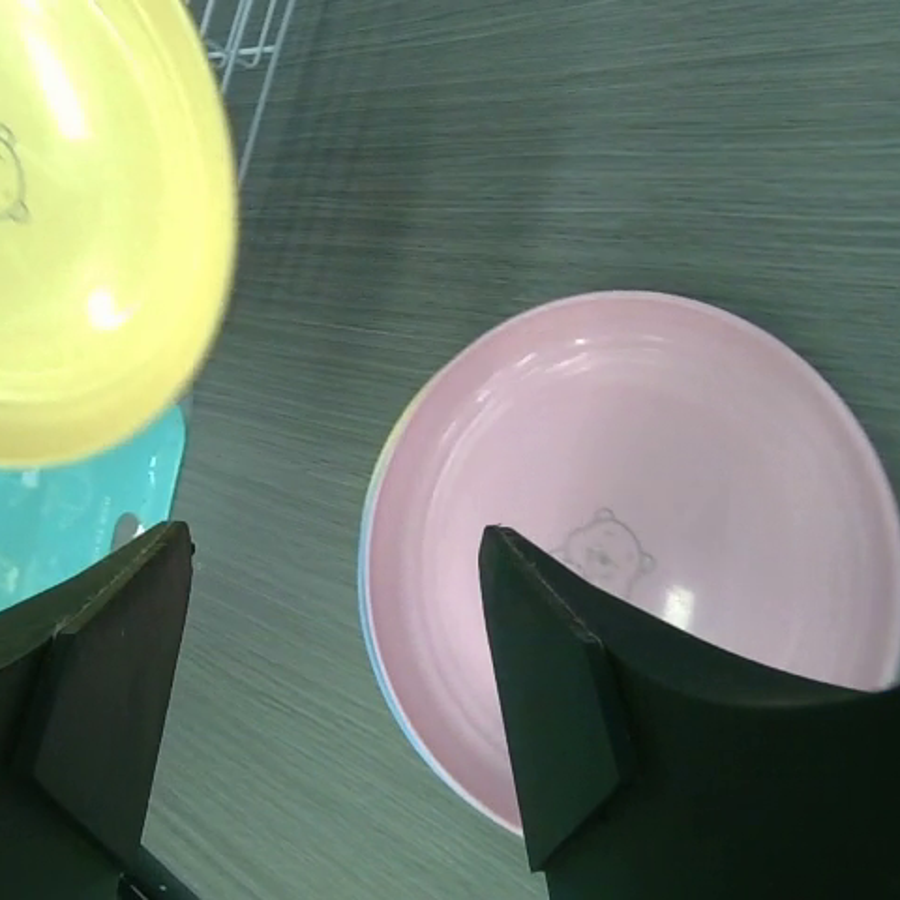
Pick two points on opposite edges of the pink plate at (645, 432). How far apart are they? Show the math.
Physical size ≈ 19.5 cm
Opposite edges: (366, 633), (864, 436)
Apparent size = √((864 − 366)² + (633 − 436)²) = 536 px
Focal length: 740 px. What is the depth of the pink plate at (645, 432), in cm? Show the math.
Depth = focal length × physical size ÷ apparent size = 740 × 19.5 ÷ 536 = 26.9 cm
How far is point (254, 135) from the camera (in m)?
0.459
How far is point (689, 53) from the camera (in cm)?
30.3
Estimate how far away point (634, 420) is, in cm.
28.7
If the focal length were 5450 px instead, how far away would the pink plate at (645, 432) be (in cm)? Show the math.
Depth = focal length × physical size ÷ apparent size = 5450 × 19.5 ÷ 536 = 198.3 cm
